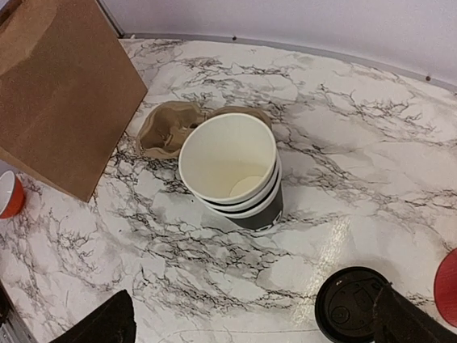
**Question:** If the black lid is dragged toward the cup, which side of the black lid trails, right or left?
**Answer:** right

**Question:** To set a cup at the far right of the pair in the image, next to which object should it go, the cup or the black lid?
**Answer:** the black lid

